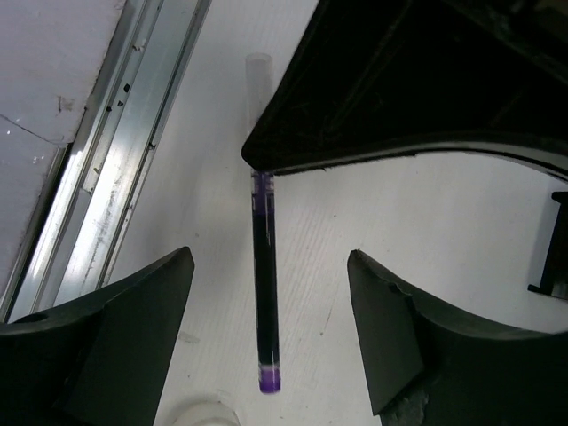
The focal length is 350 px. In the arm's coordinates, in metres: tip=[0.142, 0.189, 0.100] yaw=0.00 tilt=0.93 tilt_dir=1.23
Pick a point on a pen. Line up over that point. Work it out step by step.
Pen: pixel (259, 62)
Where the gripper would land: (269, 256)
Offset right in the picture ≈ 0.026 m (as if seen from straight overhead; perspective puts the point's pixel left of the landing spot)
Offset up in the picture ≈ 0.118 m
Picture right, in the arm's axes = (cos(yaw), sin(yaw)) = (cos(0.00), sin(0.00)) = (1.000, 0.000)
Picture up, in the arm's axes = (-sin(yaw), cos(yaw)) = (0.000, 1.000)
Move = offset right × picture right + offset up × picture up = 0.026 × (1.000, 0.000) + 0.118 × (0.000, 1.000) = (0.026, 0.118) m
Target = tip + move = (0.142, 0.189) + (0.026, 0.118) = (0.168, 0.307) m
Length of the move = √(0.026² + 0.118²) = 0.121 m
Already lined up (within 0.02 m)? 0.121 ≥ 0.02, so no
